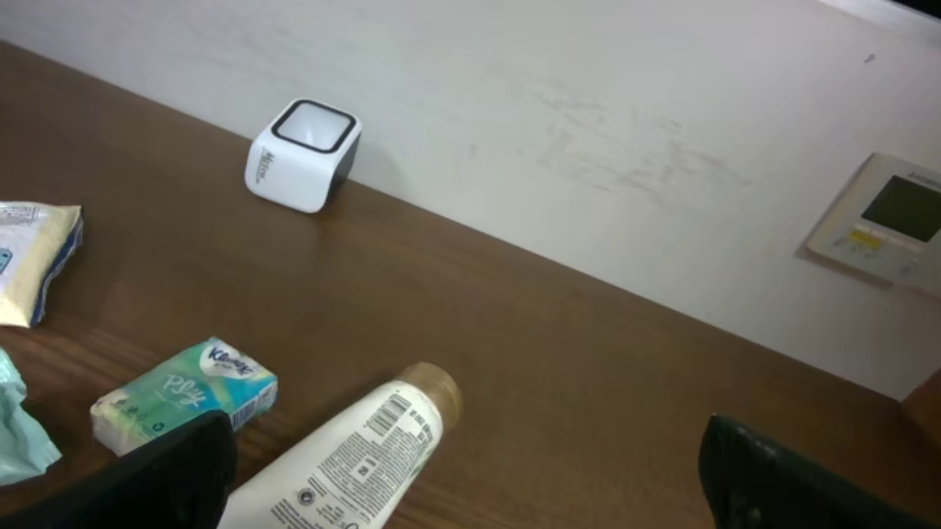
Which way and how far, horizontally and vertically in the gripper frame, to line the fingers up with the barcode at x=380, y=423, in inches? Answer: 2 in to the left, 5 in down
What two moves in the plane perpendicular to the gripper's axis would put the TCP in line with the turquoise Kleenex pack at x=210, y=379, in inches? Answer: 6 in to the left, 4 in down
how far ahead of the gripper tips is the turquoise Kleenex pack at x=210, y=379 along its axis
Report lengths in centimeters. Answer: About 14 cm
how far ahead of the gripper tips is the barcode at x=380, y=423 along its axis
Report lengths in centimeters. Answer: About 13 cm
